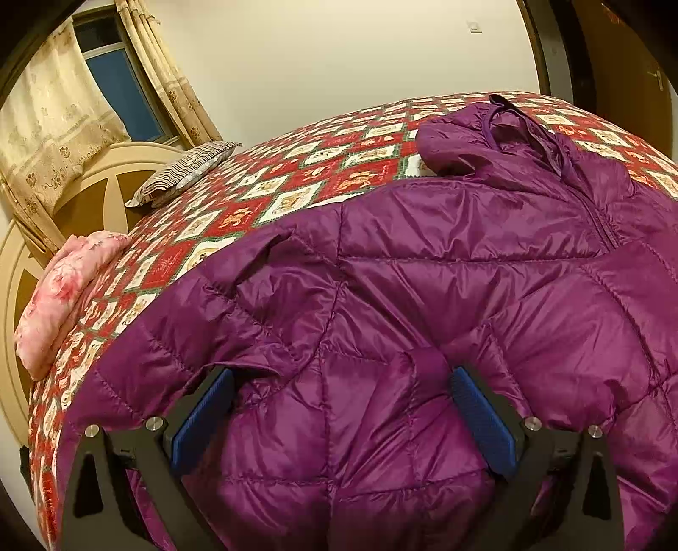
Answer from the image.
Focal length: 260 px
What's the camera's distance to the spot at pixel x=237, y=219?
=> Roughly 14.0 inches
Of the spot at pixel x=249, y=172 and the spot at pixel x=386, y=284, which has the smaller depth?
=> The spot at pixel x=386, y=284
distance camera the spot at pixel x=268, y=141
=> Roughly 40.4 inches
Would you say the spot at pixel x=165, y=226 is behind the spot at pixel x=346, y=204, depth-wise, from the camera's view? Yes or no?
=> Yes
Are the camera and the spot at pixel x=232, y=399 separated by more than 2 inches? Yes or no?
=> Yes
